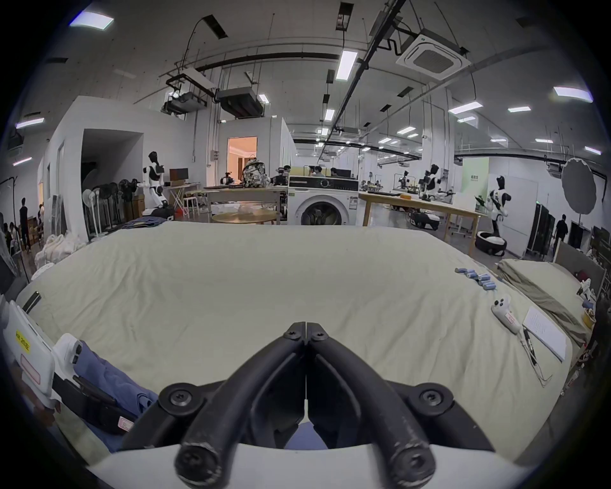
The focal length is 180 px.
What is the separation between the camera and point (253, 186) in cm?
158.6

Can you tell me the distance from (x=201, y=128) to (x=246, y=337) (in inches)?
268.95

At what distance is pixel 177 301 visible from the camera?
0.333 metres

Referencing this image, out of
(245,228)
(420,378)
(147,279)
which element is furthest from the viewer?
(245,228)

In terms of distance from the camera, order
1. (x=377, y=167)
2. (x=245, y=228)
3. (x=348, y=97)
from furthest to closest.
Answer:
(x=377, y=167) → (x=348, y=97) → (x=245, y=228)

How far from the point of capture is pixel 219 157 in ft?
18.428

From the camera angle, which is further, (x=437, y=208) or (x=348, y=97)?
(x=348, y=97)

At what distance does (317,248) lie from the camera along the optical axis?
0.687m

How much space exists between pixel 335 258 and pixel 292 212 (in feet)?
3.149

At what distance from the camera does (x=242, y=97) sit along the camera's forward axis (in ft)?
12.560

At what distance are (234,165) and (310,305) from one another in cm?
707.4

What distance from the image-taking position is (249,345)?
0.263 m

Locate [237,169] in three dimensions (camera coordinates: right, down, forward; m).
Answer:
(-2.561, -2.841, 6.181)

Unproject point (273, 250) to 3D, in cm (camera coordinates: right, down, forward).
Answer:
(-11.6, 2.0, 64.7)

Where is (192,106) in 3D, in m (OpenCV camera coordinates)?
(-3.578, -4.354, 3.867)

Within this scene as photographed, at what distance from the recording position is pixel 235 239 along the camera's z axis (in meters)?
0.740

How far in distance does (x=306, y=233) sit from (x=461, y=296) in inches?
26.95

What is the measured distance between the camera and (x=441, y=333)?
10.61 inches

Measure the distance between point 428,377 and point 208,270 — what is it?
1.867 feet

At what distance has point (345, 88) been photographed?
5735 millimetres

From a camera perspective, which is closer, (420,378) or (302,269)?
(420,378)

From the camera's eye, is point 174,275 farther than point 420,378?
Yes

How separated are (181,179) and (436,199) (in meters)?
6.871
